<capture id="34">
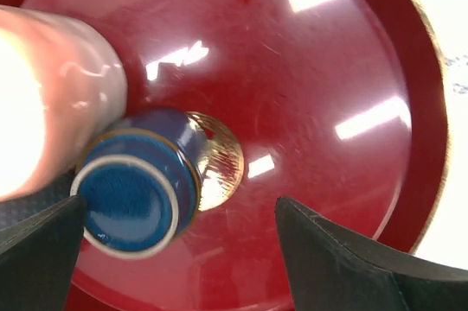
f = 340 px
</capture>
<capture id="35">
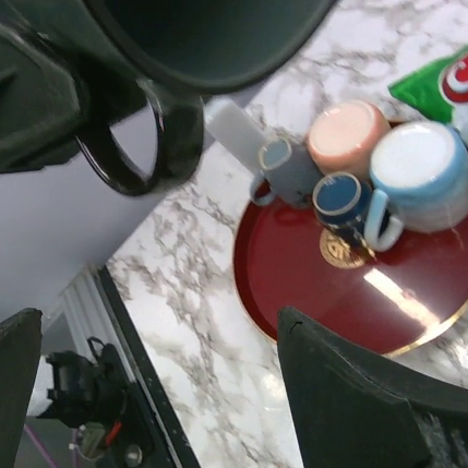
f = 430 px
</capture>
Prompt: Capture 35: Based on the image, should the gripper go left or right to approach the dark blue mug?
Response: right

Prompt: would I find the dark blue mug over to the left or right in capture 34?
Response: left

